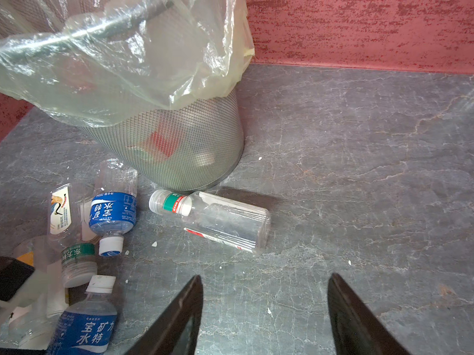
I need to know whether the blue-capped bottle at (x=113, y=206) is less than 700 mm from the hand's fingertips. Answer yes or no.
yes

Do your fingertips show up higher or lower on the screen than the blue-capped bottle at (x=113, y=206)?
lower

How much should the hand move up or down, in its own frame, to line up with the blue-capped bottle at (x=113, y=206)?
104 mm down

